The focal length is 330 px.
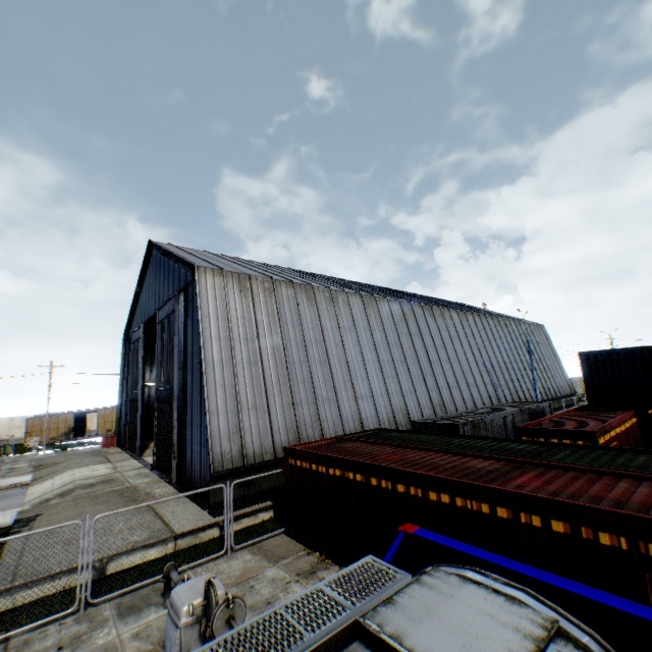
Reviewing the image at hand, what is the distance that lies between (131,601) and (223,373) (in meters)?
8.15

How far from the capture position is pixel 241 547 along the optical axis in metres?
10.9

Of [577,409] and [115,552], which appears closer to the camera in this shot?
[115,552]

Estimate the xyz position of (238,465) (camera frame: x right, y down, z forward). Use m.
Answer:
(-3.65, 5.83, 13.66)

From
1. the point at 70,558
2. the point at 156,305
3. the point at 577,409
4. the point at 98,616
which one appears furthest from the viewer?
the point at 156,305

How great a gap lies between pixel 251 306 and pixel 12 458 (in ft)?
110

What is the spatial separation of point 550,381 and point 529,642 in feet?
146

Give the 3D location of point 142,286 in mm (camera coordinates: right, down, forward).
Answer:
(-16217, -3459, 28750)

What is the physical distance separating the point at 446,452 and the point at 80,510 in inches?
605

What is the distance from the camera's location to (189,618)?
19.6ft

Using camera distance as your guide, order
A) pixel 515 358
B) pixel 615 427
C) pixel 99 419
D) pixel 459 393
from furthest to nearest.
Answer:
pixel 99 419, pixel 515 358, pixel 459 393, pixel 615 427

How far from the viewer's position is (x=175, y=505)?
13891mm

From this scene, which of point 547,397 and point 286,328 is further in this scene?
point 547,397

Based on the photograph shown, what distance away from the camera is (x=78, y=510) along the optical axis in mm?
14047

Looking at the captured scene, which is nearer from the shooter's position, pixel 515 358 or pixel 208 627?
pixel 208 627

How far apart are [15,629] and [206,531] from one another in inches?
202

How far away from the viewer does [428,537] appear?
448 centimetres

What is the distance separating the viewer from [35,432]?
1571 inches

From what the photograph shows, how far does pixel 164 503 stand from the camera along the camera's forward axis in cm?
1424

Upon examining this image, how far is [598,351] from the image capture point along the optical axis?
16.9 meters

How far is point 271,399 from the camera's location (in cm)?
1579

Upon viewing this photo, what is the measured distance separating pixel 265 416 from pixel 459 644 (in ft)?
43.5

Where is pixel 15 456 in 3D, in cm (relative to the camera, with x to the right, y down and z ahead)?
(-3131, 1321, 3291)
